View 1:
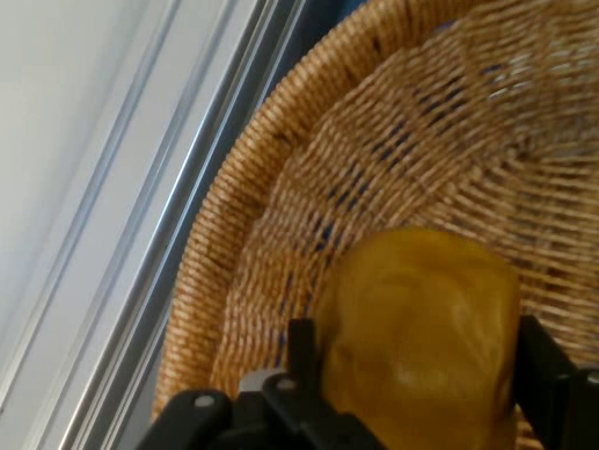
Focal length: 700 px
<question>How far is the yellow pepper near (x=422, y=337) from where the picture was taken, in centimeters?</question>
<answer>16.5 centimeters.</answer>
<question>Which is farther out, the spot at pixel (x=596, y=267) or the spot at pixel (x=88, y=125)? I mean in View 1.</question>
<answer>The spot at pixel (x=88, y=125).</answer>
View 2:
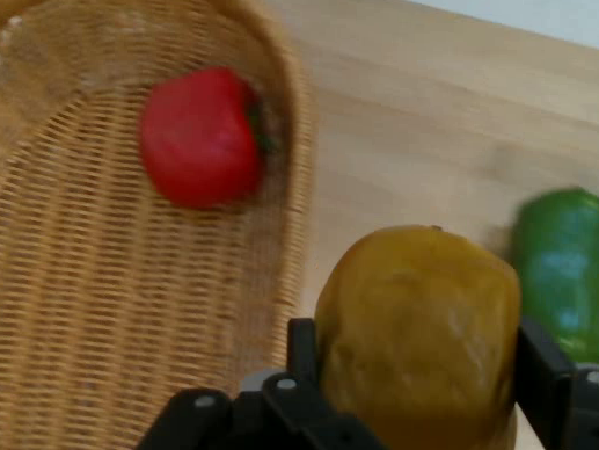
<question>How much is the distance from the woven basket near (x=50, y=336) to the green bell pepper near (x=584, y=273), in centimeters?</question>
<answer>28.8 centimeters.</answer>
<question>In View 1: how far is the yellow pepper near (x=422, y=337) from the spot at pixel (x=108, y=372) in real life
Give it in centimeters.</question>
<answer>22.6 centimeters.</answer>
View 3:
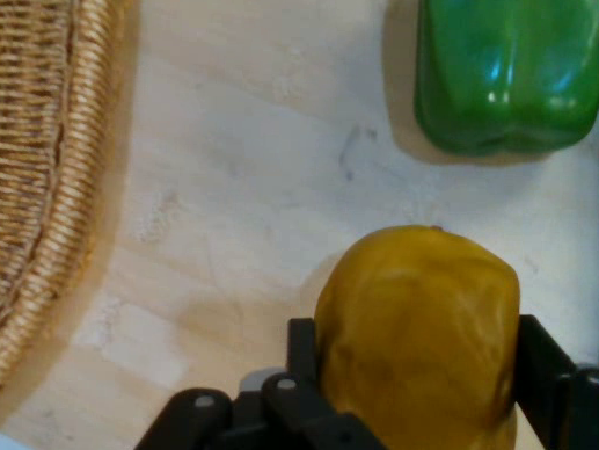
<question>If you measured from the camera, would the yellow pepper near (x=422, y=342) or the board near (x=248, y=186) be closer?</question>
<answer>The yellow pepper.</answer>
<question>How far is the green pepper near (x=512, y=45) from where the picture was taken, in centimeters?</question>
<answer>20.7 centimeters.</answer>
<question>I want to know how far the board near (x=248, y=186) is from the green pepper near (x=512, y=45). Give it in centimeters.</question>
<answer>11.0 centimeters.</answer>
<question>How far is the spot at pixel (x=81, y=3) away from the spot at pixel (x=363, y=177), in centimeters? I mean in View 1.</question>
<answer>19.6 centimeters.</answer>
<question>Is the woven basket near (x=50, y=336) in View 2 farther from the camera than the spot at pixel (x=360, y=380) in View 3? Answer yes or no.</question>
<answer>Yes.</answer>
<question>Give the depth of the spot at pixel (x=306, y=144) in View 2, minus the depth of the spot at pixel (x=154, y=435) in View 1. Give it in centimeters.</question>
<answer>21.5 centimeters.</answer>
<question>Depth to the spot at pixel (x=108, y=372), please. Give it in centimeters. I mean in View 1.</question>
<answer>34.8 centimeters.</answer>
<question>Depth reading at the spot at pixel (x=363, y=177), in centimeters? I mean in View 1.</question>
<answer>26.2 centimeters.</answer>
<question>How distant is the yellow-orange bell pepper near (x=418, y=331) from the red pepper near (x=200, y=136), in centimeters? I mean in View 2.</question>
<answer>22.1 centimeters.</answer>
